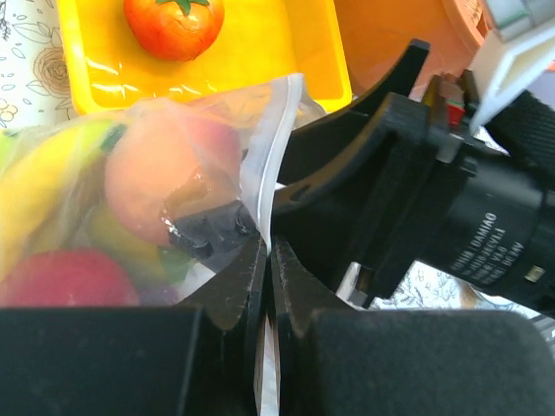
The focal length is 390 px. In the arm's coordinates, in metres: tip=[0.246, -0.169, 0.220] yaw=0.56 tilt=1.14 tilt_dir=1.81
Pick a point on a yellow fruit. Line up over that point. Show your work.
Yellow fruit: pixel (11, 211)
Going straight down, the gripper lands at: (132, 250)
Offset right in the picture ≈ -0.085 m
Offset up in the picture ≈ 0.017 m
Picture right, in the arm's axes = (cos(yaw), sin(yaw)) = (cos(0.56), sin(0.56)) = (0.847, 0.531)
Picture up, in the arm's axes = (-sin(yaw), cos(yaw)) = (-0.531, 0.847)
Move = offset right × picture right + offset up × picture up = -0.085 × (0.847, 0.531) + 0.017 × (-0.531, 0.847) = (-0.081, -0.031) m
New position = tip + move = (0.246, -0.169) + (-0.081, -0.031) = (0.165, -0.200) m
Length of the move = √((-0.081)² + (-0.031)²) = 0.087 m
Lined up before the move (within 0.02 m)? 0.087 ≥ 0.02, so no
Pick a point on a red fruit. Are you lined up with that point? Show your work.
Red fruit: pixel (81, 277)
Going straight down, the gripper lands at: (132, 250)
Offset right in the picture ≈ -0.053 m
Offset up in the picture ≈ -0.016 m
Picture right, in the arm's axes = (cos(yaw), sin(yaw)) = (cos(0.56), sin(0.56)) = (0.847, 0.531)
Picture up, in the arm's axes = (-sin(yaw), cos(yaw)) = (-0.531, 0.847)
Move = offset right × picture right + offset up × picture up = -0.053 × (0.847, 0.531) + (-0.016) × (-0.531, 0.847) = (-0.036, -0.042) m
New position = tip + move = (0.246, -0.169) + (-0.036, -0.042) = (0.210, -0.211) m
Length of the move = √((-0.036)² + (-0.042)²) = 0.055 m
Lined up (within 0.02 m)? 0.055 ≥ 0.02, so no
